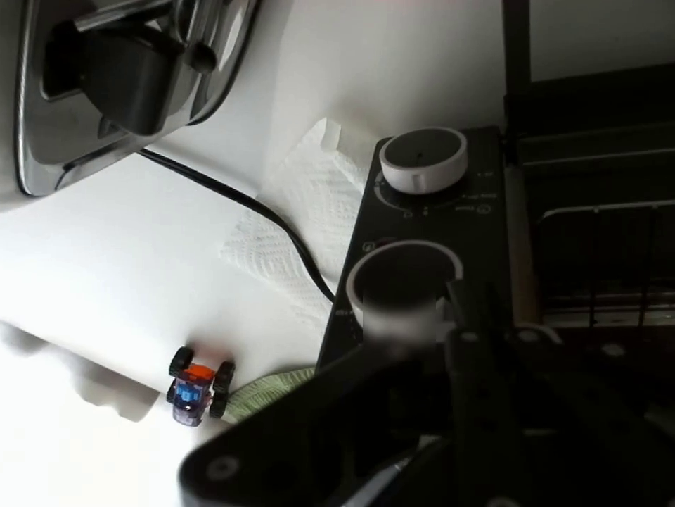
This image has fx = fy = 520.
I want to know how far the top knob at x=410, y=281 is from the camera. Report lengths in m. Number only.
0.18
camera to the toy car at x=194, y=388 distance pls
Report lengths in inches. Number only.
18
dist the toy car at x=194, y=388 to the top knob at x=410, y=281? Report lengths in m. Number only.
0.32
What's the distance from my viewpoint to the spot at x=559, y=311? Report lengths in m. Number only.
0.26
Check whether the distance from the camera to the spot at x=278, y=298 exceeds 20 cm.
Yes.
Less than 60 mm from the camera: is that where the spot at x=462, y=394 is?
No.
